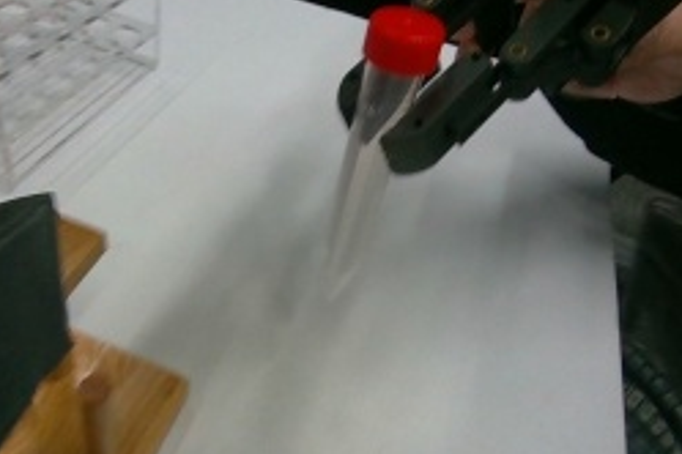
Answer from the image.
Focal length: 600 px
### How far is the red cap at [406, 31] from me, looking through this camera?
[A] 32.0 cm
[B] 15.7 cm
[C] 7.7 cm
[B] 15.7 cm

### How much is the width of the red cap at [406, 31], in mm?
20 mm

